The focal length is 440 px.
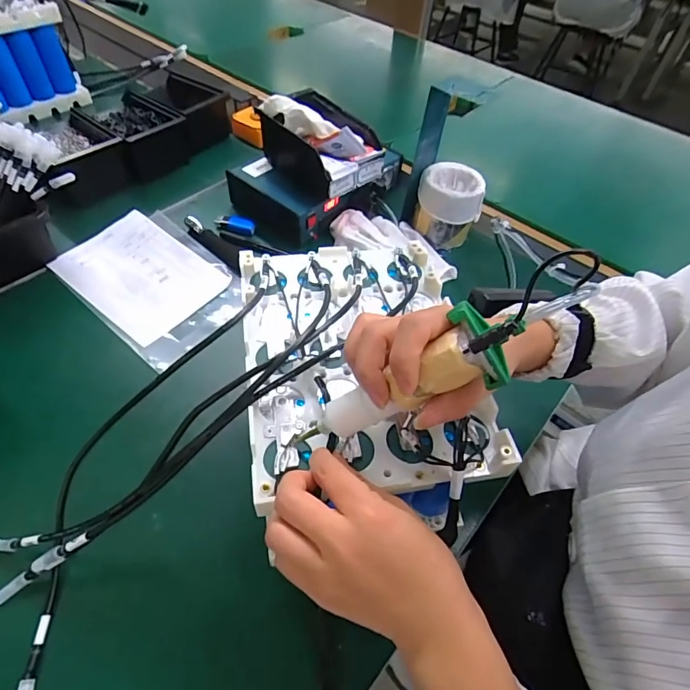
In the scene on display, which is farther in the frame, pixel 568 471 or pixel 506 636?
pixel 568 471

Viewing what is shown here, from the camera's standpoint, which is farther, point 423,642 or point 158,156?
point 158,156

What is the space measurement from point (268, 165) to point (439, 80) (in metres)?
0.548

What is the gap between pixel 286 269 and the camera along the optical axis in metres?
0.416

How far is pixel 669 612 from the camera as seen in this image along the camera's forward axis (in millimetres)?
195

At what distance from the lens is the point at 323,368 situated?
34.3 cm

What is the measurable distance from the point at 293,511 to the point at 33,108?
3.130 feet

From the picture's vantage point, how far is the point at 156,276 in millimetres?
603

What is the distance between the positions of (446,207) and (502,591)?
47.6 centimetres

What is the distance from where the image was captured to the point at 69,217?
2.099 feet

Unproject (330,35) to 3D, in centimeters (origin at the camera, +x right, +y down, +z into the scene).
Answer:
(-3.9, -80.6, 115.0)

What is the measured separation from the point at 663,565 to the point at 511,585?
0.193 metres

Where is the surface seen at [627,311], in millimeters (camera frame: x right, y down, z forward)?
(216, -26, 338)

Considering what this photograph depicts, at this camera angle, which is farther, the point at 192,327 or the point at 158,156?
the point at 158,156

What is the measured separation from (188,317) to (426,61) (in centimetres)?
80.6

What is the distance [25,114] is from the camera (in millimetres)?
810

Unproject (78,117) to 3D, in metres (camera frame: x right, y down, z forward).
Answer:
(-0.432, -0.370, 0.718)

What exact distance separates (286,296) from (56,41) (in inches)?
31.07

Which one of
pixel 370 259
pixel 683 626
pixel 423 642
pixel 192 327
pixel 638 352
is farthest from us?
pixel 192 327

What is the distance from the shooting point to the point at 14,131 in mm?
556

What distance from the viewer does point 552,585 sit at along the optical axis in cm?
35.5

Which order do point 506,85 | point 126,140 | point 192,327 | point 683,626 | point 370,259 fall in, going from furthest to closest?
point 506,85 → point 126,140 → point 192,327 → point 370,259 → point 683,626

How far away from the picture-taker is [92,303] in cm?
56.9
